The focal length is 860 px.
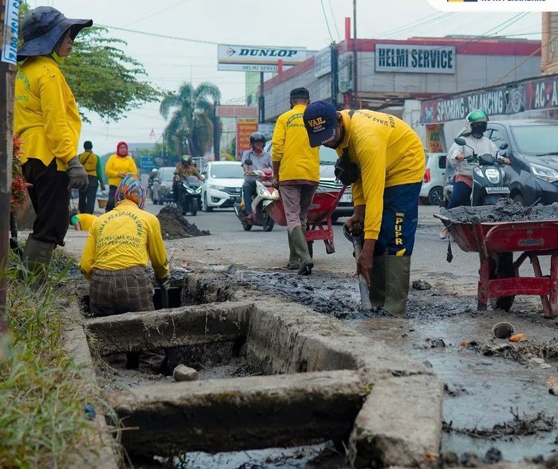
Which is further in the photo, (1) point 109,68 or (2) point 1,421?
(1) point 109,68

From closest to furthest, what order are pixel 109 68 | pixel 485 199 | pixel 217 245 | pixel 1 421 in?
pixel 1 421 → pixel 485 199 → pixel 217 245 → pixel 109 68

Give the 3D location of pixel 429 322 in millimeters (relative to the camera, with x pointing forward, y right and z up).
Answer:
(6059, 1058, -617)

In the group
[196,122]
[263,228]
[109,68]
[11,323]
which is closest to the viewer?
[11,323]

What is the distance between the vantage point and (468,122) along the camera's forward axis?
37.4 ft

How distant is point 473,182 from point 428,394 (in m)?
8.44

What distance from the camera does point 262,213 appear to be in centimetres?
1407

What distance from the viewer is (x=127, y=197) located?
6.35 m

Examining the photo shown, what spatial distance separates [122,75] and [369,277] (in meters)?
23.8

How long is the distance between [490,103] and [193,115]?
47879mm

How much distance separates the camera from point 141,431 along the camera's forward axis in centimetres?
330

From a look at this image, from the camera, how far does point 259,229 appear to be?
1742 cm

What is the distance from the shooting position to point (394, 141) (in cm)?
611

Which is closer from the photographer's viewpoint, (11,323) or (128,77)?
(11,323)

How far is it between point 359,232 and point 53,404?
3.94m

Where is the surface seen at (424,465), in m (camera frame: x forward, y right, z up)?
(2.70, 0.45, -0.72)

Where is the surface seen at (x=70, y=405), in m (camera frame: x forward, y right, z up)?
(2.92, -0.71, -0.58)

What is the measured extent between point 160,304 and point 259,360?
266 centimetres

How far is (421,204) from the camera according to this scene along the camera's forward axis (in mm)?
28312

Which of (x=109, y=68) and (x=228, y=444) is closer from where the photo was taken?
(x=228, y=444)

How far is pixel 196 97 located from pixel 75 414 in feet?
226

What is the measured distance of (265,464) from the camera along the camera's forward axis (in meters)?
3.54

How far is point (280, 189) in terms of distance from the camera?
9.46m
